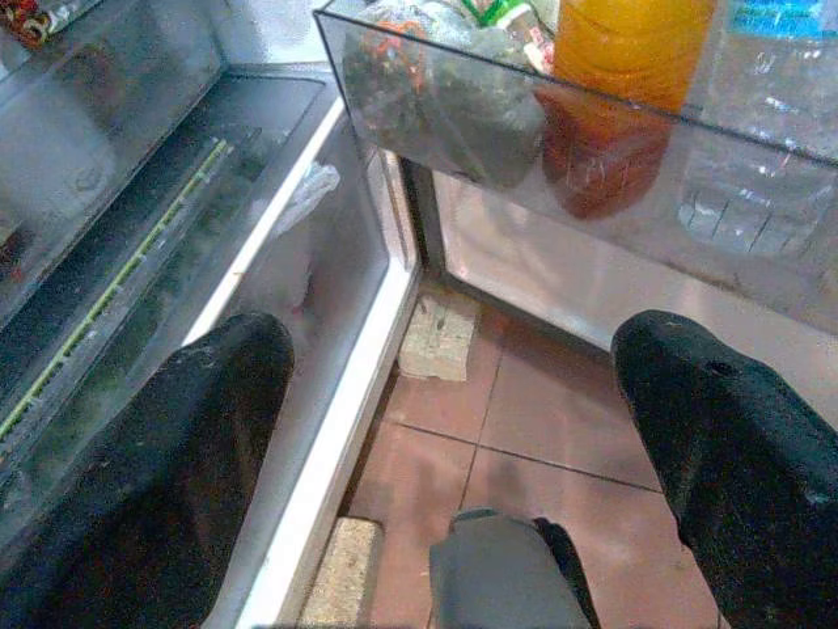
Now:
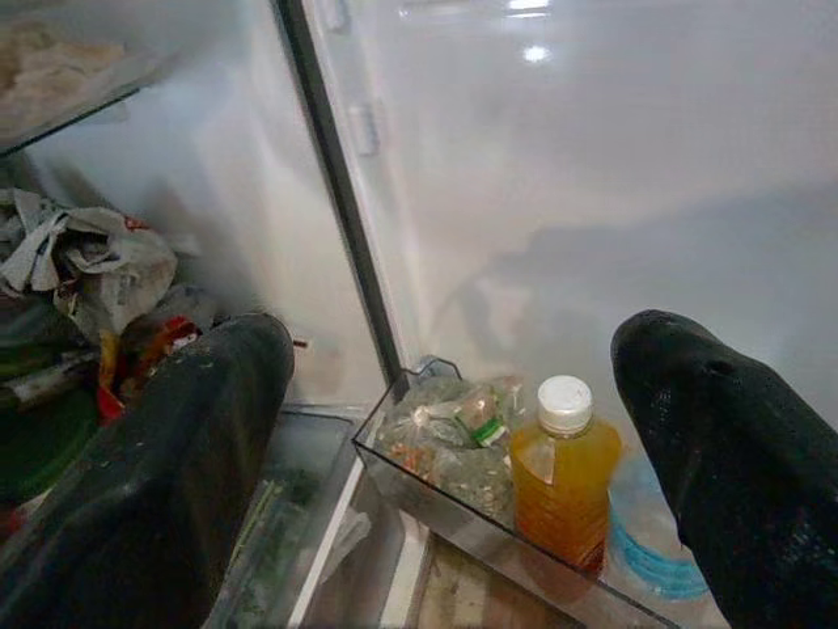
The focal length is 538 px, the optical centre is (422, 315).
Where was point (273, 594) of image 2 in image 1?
[215, 243]
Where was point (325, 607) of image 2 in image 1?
[284, 274]
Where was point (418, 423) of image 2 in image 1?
[407, 4]
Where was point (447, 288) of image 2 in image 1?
out of view
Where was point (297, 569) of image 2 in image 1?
[248, 217]
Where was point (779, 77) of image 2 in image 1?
out of view
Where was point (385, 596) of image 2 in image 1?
[363, 313]
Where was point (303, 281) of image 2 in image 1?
out of view
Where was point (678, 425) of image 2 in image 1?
on the gripper
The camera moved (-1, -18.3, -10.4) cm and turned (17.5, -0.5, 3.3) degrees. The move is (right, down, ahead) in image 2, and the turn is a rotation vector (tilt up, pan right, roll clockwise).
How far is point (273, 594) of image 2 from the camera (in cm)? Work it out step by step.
In image 1: (215, 243)
Lens distortion: small
With the camera's turn undone = (215, 243) rotated by (-17.5, 0.5, -3.3) degrees = (219, 421)
Parallax in y = 421 - 594 = -173 px
Pixels from centre = 421 - 315 = 106 px
Depth = (focal length * move down - pixels from centre * move ahead) / parallax = (538 * (-18.3) - 106 * (-10.4)) / (-173) = (-9845.4 - (-1102.4)) / (-173) = -8743 / (-173) = 50.5 cm
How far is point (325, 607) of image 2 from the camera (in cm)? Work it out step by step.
In image 1: (284, 274)
Lens distortion: small
With the camera's turn undone = (284, 274) rotated by (-17.5, 0.5, -3.3) degrees = (288, 449)
Parallax in y = 449 - 607 = -158 px
Pixels from centre = 449 - 315 = 134 px
Depth = (focal length * move down - pixels from centre * move ahead) / parallax = (538 * (-18.3) - 134 * (-10.4)) / (-158) = (-9845.4 - (-1393.6)) / (-158) = -8451.8 / (-158) = 53.5 cm
